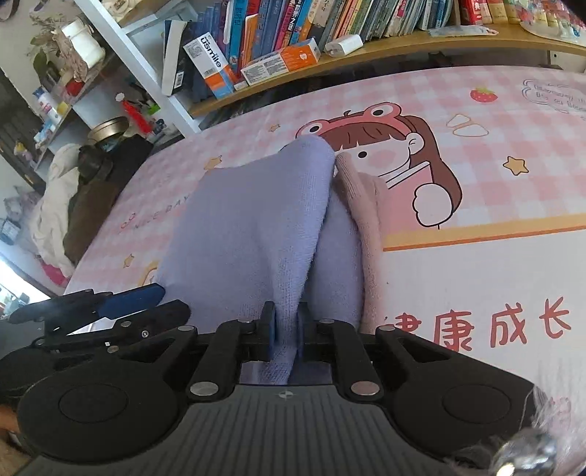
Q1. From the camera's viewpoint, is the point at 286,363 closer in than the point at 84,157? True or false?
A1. true

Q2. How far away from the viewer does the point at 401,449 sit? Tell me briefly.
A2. Around 3.6cm.

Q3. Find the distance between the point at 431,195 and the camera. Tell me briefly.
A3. Roughly 19.5cm.

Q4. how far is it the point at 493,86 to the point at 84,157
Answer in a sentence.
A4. It comes to 83.5cm.

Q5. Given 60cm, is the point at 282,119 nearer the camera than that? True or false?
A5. true

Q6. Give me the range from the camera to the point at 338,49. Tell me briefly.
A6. 36.2cm or so.

